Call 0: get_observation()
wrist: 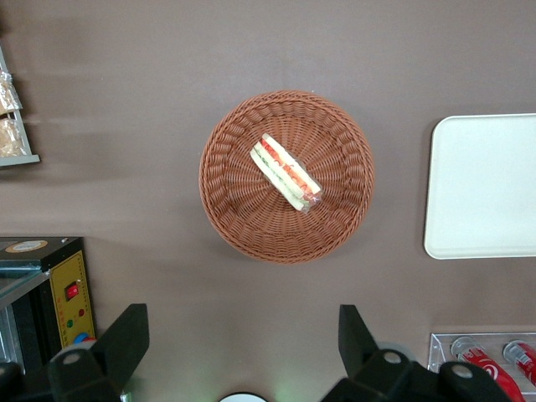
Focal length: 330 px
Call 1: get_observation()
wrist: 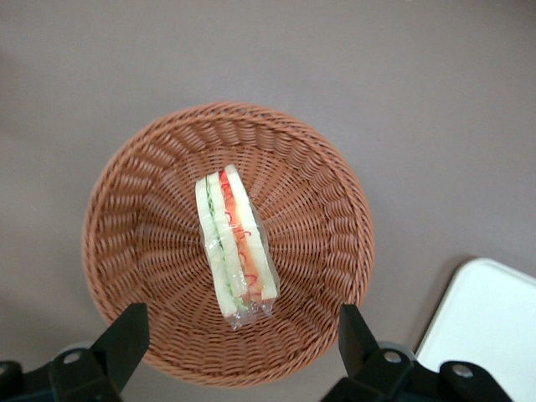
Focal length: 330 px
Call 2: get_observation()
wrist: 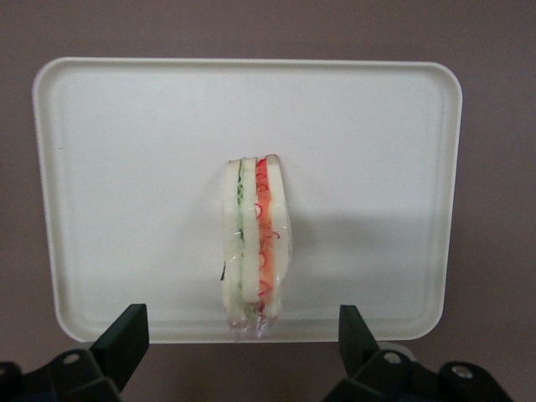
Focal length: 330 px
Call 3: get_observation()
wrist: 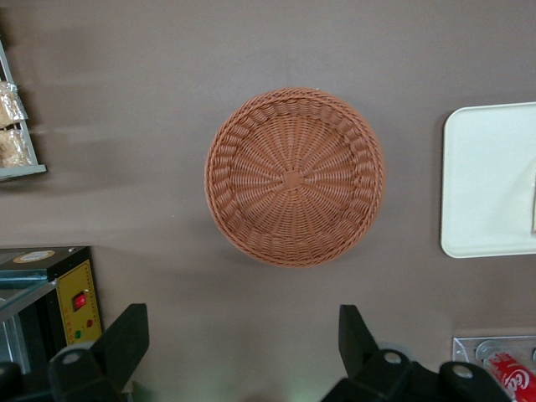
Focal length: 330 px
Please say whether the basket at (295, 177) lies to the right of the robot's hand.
yes

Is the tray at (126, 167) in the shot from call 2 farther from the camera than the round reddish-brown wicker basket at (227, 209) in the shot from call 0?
no

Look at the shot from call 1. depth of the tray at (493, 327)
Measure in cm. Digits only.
40.2

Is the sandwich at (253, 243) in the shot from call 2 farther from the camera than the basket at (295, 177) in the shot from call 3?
no

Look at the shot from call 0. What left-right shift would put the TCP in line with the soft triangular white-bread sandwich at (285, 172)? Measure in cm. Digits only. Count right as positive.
3.7

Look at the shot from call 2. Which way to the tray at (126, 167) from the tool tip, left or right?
left

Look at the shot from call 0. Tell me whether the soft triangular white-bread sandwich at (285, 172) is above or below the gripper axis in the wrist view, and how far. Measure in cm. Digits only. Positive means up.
4.5

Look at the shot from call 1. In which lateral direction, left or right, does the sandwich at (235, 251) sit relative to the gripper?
left

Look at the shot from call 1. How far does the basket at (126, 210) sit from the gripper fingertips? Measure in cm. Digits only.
23.7

